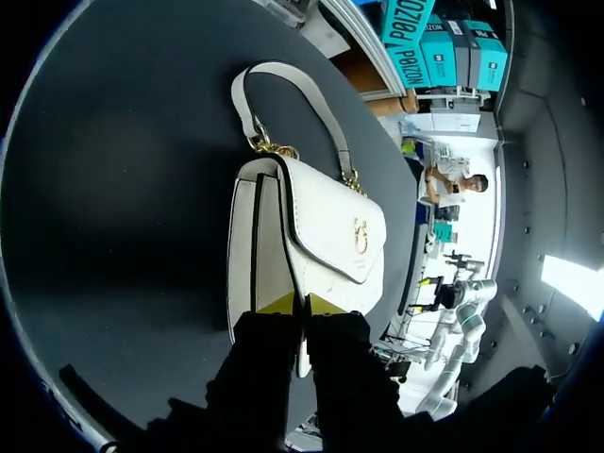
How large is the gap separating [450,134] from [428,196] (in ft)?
11.701

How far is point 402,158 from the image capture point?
1.870 ft

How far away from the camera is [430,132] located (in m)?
3.788

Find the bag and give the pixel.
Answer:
[321,226]

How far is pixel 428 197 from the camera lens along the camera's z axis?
5.632ft

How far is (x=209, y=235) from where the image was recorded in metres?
0.128

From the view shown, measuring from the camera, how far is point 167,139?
0.311 ft

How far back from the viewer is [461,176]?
1467mm

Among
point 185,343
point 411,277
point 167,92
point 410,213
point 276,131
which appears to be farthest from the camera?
point 411,277

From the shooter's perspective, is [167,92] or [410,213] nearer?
[167,92]

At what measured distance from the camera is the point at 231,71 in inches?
4.61

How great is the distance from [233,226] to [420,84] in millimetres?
1154

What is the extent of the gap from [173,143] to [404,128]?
489.8 centimetres

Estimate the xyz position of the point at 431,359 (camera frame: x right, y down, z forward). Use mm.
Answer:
(1293, 1340, 1327)

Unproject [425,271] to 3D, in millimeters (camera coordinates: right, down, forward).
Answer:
(3137, 1192, 4289)

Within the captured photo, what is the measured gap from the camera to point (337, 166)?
24.9 centimetres

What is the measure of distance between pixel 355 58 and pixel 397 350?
2.801 meters

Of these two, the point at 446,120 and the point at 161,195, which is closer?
the point at 161,195
